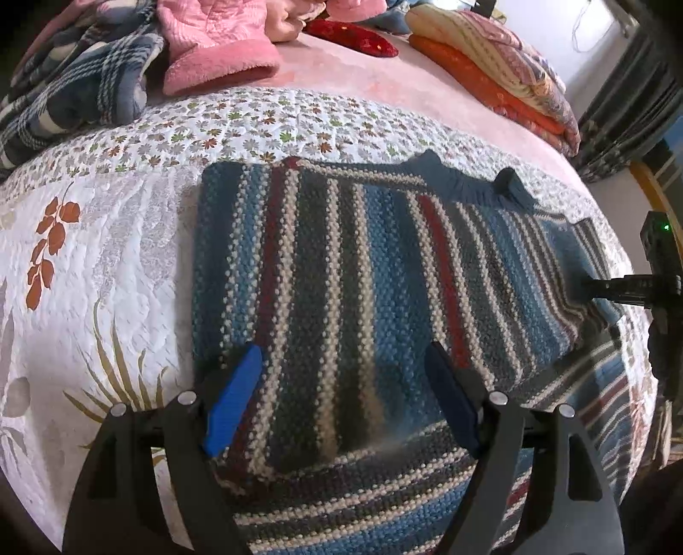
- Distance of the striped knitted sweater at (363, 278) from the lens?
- 14.4cm
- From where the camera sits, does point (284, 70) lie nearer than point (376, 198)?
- no
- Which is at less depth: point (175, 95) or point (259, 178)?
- point (259, 178)
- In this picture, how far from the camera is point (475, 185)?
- 23.6cm
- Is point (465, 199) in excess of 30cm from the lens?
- no
